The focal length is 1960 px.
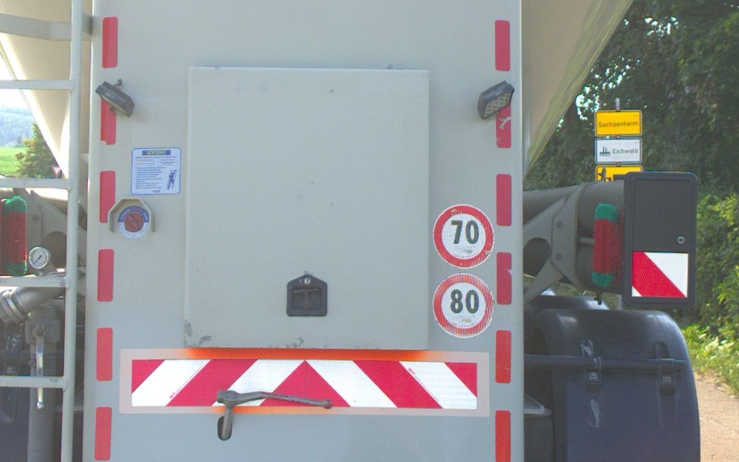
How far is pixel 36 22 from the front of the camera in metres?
6.73

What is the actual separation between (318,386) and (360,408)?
0.14m

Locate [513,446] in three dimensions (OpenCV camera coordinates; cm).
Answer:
(43, 64, 592)

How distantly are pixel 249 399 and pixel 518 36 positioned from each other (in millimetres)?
1462

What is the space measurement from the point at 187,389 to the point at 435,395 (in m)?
0.74

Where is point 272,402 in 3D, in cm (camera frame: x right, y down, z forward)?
(-29, 51, 582)

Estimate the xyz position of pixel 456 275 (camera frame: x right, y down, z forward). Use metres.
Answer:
(0.26, 0.13, 5.95)

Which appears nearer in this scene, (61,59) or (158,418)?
(158,418)

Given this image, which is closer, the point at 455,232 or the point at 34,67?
the point at 455,232

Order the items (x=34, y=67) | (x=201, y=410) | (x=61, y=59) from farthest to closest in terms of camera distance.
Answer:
(x=34, y=67), (x=61, y=59), (x=201, y=410)

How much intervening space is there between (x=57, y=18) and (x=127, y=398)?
1389mm

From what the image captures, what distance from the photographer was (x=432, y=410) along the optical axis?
5.89 m

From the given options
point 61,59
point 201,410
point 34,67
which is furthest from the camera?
point 34,67

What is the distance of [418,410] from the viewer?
5883 mm

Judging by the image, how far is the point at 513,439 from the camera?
19.4ft

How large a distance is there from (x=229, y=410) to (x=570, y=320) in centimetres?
228

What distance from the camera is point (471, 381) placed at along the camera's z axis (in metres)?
5.90

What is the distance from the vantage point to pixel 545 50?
628 centimetres

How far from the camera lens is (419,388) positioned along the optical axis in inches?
232

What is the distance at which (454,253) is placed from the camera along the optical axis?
5.94 meters

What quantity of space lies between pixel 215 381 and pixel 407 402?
0.58 meters

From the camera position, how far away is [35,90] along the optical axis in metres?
6.20
